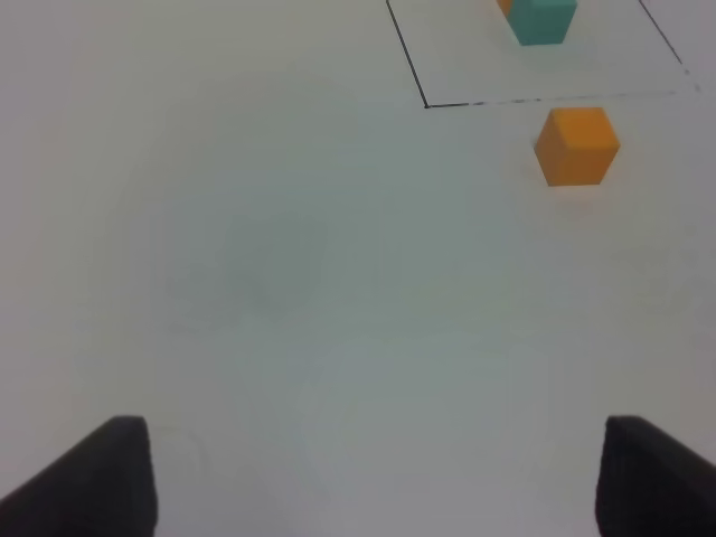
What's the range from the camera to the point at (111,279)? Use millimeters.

408 millimeters

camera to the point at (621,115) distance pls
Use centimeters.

54.8 centimeters

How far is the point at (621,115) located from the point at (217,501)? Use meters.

0.423 meters

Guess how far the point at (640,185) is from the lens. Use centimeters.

50.3 centimeters

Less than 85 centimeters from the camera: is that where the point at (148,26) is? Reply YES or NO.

YES

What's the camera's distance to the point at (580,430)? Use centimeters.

11.2 centimeters

